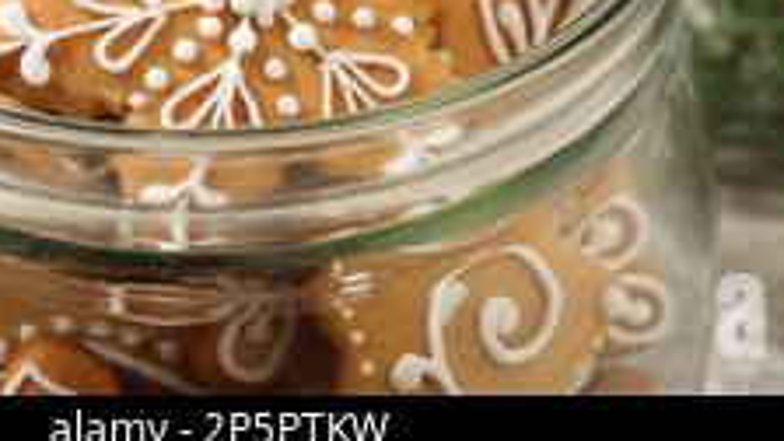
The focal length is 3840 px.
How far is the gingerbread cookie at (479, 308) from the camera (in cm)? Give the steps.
Edges: (316, 308), (604, 308)
Physical size ≈ 3.2 cm
Size in the image = 604 − 316 = 288 px
Distance = focal length × physical size ÷ size in the image = 3840 × 3.2 ÷ 288 = 42.7 cm
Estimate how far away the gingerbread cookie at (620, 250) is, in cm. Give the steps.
Edges: (604, 180), (657, 341)
Physical size ≈ 2.0 cm
Size in the image = √((657 − 604)² + (341 − 180)²) = 169 px
Distance = focal length × physical size ÷ size in the image = 3840 × 2.0 ÷ 169 = 45.4 cm
